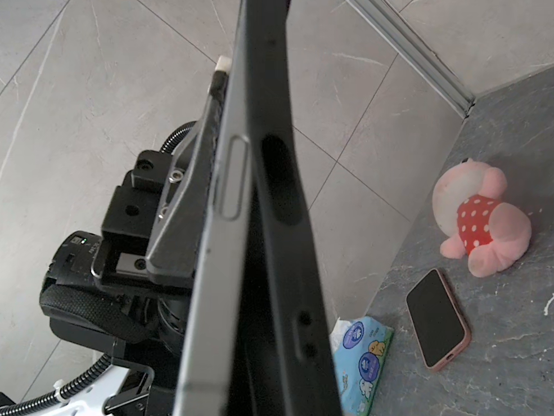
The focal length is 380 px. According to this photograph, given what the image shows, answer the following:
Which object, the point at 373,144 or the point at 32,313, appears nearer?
the point at 32,313

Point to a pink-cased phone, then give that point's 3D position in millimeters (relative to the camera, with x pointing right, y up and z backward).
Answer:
(437, 316), at (225, -141, -489)

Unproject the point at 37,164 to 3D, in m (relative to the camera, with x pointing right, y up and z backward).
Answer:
(-0.361, 0.059, -0.660)

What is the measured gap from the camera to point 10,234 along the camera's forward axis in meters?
0.65

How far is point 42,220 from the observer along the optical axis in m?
0.66

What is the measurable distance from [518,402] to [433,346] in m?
0.14

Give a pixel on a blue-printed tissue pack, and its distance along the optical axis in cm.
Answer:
(363, 366), 53.2 cm

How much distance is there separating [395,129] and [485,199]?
0.37 metres

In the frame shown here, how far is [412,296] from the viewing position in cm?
56.4

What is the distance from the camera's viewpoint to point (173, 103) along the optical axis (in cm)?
70.4

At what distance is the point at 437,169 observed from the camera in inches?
31.79

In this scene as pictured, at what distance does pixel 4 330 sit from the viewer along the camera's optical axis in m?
0.64

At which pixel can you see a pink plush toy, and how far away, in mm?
[482,218], 435 mm

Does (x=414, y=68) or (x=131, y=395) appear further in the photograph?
(x=414, y=68)

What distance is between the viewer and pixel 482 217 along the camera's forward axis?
0.43m

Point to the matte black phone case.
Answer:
[283, 250]

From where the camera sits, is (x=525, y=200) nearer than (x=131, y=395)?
No

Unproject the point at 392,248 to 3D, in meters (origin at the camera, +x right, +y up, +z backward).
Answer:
(0.251, -0.082, -0.779)

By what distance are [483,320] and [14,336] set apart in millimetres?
690

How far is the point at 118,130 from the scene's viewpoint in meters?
0.69

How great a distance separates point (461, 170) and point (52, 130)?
2.061ft
